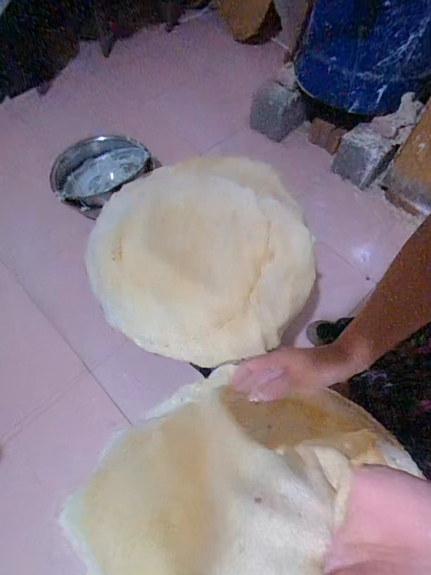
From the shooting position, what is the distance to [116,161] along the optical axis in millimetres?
1342

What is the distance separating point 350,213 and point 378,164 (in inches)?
8.27

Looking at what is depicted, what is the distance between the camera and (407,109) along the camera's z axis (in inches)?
46.51

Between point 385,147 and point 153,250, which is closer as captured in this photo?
point 153,250

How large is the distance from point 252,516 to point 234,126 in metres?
1.492

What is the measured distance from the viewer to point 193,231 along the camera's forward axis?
2.412 feet

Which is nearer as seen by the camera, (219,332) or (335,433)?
(335,433)

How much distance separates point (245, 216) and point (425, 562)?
66.6 centimetres

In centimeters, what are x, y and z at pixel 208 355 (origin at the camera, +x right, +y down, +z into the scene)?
(-1.3, 13.7, 65.0)

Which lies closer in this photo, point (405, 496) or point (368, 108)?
point (405, 496)

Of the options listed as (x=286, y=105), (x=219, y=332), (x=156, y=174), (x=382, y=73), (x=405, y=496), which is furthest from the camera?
(x=286, y=105)

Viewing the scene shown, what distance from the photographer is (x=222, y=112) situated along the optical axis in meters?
1.302

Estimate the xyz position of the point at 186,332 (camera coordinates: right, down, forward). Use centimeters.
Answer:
(-5.8, 9.0, 65.1)

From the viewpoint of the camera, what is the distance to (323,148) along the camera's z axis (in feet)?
4.854

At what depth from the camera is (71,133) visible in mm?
1315

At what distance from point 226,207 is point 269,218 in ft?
0.338

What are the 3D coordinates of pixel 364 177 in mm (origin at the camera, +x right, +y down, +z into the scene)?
(614, -452, 1339)

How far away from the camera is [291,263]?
728 millimetres

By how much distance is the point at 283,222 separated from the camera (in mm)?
758

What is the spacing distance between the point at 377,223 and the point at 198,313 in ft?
3.380

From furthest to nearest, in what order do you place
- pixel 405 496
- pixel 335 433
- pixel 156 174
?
pixel 156 174
pixel 335 433
pixel 405 496

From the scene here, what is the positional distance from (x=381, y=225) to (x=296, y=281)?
0.843 m

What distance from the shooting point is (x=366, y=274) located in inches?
49.28
